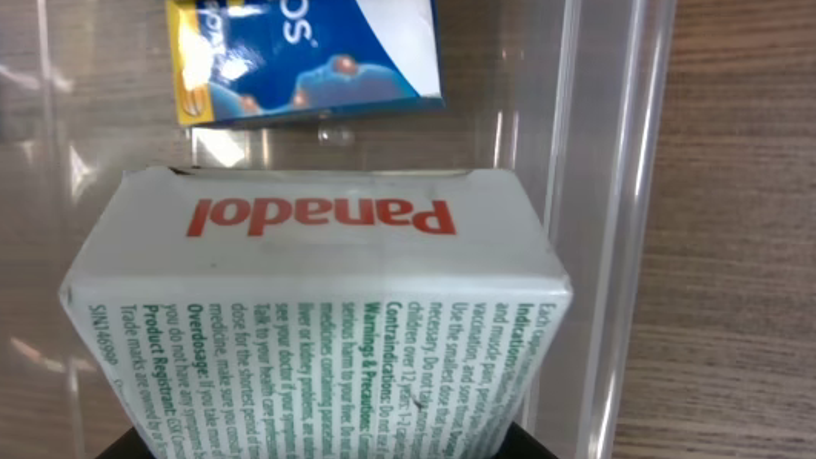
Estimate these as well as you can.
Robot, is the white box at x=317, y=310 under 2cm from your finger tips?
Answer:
No.
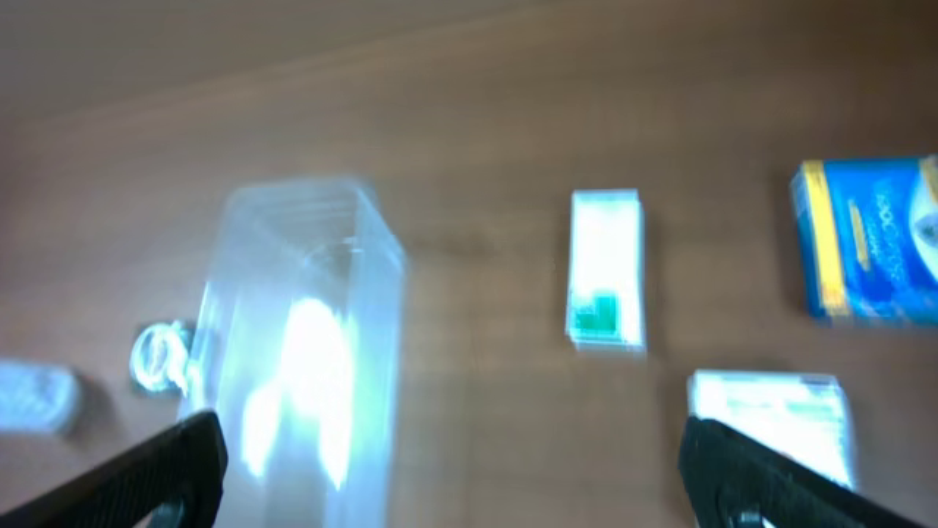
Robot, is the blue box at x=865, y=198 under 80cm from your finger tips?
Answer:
Yes.
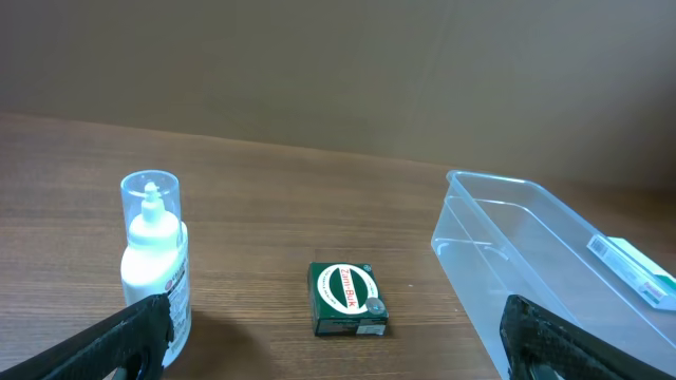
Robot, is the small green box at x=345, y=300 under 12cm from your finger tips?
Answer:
No.
